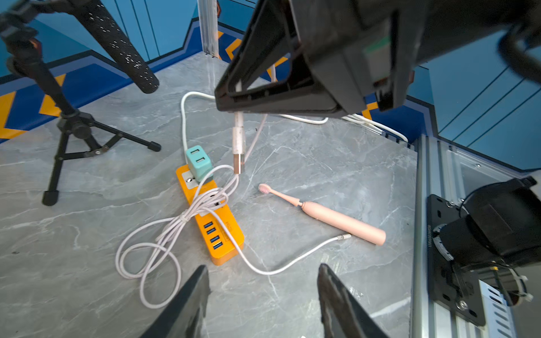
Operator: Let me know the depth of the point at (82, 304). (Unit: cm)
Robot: 22 centimeters from the camera.
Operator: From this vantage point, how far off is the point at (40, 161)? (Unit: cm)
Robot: It's 32 centimeters away.
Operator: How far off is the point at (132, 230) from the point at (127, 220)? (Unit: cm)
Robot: About 2 centimeters apart.
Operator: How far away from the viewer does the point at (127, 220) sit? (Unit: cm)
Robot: Approximately 28 centimeters.
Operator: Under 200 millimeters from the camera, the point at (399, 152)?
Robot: no
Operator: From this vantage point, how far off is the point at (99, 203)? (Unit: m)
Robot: The point at (99, 203) sits about 0.29 meters away.
